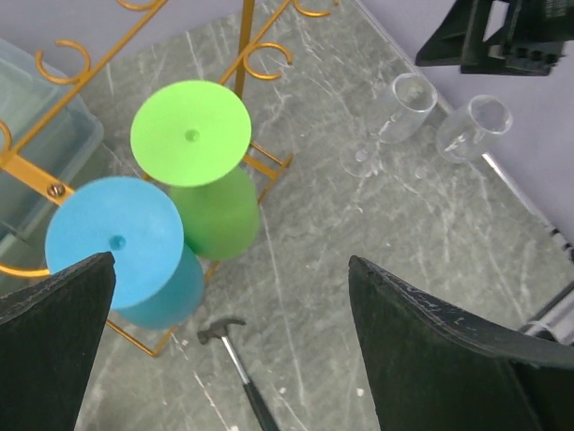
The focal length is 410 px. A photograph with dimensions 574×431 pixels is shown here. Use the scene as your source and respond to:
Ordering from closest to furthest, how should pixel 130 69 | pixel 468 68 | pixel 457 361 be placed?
pixel 457 361 < pixel 468 68 < pixel 130 69

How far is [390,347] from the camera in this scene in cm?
10.7

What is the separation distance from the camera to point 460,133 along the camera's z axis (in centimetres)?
55.5

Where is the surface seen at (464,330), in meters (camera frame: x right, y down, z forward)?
(0.035, 0.023, 0.084)

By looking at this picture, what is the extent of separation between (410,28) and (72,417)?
856 millimetres

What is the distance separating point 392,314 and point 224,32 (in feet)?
2.338

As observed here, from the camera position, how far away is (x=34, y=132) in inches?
9.38

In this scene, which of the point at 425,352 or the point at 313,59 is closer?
the point at 425,352

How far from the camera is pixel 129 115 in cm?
61.5

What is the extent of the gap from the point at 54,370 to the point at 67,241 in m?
0.129

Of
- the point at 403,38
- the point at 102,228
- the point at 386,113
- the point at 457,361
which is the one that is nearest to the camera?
the point at 457,361

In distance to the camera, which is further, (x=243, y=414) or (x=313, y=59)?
(x=313, y=59)

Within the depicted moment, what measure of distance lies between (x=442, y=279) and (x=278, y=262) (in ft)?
0.840

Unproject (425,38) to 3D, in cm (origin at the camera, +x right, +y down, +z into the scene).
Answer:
(25.8, -33.4, 78.7)

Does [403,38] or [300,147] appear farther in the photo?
[403,38]

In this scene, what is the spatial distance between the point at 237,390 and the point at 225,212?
0.304 m

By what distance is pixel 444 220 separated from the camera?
679 millimetres

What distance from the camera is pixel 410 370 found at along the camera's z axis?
95 mm

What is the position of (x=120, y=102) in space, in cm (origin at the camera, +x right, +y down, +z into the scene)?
(-26.5, -17.9, 61.8)

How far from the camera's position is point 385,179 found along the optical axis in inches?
26.79

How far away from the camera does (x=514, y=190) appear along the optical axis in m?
0.734

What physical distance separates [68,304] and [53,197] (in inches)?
5.71

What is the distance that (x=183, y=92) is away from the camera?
256 millimetres
